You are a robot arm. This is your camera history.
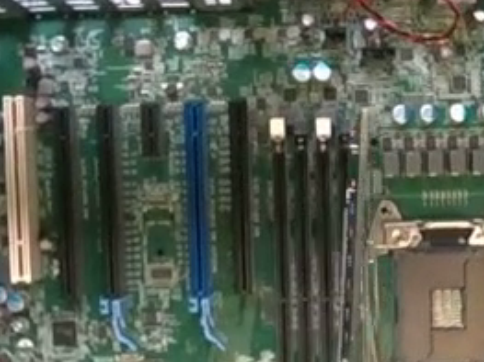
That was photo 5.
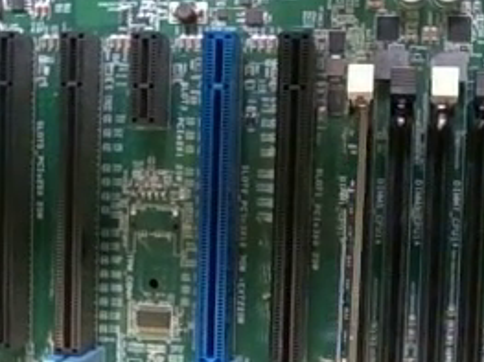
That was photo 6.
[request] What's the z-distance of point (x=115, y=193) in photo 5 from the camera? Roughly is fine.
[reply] The camera depth at point (x=115, y=193) in photo 5 is 34 cm.
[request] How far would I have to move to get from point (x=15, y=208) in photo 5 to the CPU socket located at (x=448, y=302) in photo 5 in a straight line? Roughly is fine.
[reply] Going straight from point (x=15, y=208) in photo 5 to the CPU socket located at (x=448, y=302) in photo 5 covers 21 cm.
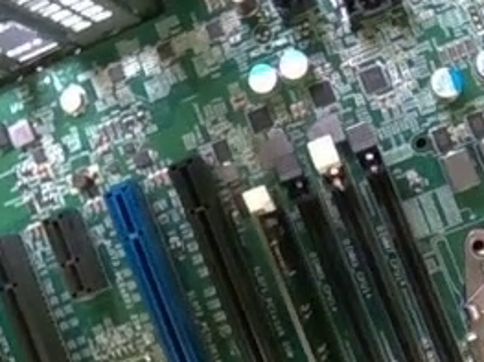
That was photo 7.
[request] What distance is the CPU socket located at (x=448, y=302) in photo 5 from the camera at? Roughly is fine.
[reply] The CPU socket located at (x=448, y=302) in photo 5 is at a depth of 34 cm.
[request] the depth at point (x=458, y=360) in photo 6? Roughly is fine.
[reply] The camera is separated from point (x=458, y=360) in photo 6 by 19 cm.
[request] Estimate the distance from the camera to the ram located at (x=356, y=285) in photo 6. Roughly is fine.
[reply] Seen from the camera, the ram located at (x=356, y=285) in photo 6 lies at a depth of 19 cm.
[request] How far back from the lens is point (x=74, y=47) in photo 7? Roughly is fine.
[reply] By my estimate, point (x=74, y=47) in photo 7 is 22 cm from the camera.
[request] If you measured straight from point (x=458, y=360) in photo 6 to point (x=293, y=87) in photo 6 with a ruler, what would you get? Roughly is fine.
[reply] Going straight from point (x=458, y=360) in photo 6 to point (x=293, y=87) in photo 6 covers 9 cm.
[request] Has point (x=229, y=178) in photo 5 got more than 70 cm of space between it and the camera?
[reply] No
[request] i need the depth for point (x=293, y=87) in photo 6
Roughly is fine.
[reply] The depth of point (x=293, y=87) in photo 6 is 19 cm.
